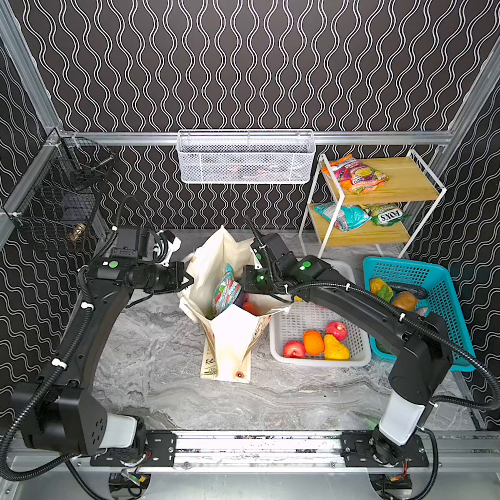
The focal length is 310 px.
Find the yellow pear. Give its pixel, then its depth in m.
(334, 349), 0.860 m
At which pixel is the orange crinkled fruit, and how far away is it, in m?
(313, 339), 0.882 m
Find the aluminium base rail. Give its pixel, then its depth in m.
(163, 449), 0.760 m
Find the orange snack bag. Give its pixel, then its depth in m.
(353, 175), 0.855 m
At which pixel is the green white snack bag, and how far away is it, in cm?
(381, 213), 101.3 cm
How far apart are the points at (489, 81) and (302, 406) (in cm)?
98.0
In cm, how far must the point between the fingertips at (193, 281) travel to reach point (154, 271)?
14.3
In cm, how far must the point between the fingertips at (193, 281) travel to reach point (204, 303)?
15.0
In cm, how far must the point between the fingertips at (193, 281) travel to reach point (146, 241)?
18.3
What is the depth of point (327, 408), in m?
0.828
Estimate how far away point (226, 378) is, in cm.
86.2
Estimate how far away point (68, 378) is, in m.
0.418
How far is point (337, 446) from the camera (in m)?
0.778
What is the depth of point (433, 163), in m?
1.009
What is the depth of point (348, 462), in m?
0.740
